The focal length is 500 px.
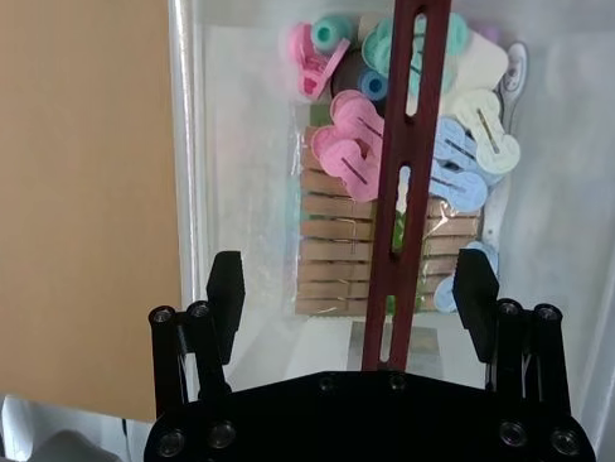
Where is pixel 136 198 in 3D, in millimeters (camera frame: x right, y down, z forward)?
(-150, -28, 435)

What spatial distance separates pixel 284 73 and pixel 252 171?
0.07m

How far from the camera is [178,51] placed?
0.651ft

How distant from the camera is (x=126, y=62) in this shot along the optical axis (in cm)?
39.5

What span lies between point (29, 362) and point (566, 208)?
0.53 m

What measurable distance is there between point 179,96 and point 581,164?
25.4cm

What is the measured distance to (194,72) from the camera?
202mm

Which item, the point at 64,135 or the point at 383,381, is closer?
the point at 383,381

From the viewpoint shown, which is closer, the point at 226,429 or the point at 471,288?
the point at 226,429

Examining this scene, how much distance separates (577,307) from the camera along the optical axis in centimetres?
33.7

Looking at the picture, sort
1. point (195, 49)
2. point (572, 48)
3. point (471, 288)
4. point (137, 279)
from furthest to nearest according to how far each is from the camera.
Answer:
point (137, 279), point (572, 48), point (195, 49), point (471, 288)

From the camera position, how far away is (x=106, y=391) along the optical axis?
1.700 ft

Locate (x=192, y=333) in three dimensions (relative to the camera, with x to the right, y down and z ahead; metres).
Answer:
(-0.034, 0.031, 0.149)

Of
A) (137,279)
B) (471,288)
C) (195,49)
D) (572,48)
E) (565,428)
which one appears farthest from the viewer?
(137,279)

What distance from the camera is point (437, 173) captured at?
0.30 meters

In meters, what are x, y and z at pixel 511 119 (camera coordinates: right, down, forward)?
(0.131, -0.072, 0.314)

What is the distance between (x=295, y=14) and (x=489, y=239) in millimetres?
198

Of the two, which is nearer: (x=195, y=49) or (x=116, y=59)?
(x=195, y=49)

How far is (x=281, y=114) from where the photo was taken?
0.33m

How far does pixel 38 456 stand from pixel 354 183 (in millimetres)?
485

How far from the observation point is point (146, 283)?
18.24 inches

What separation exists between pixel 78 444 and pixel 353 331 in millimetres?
403

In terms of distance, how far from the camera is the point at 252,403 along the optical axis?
0.393ft
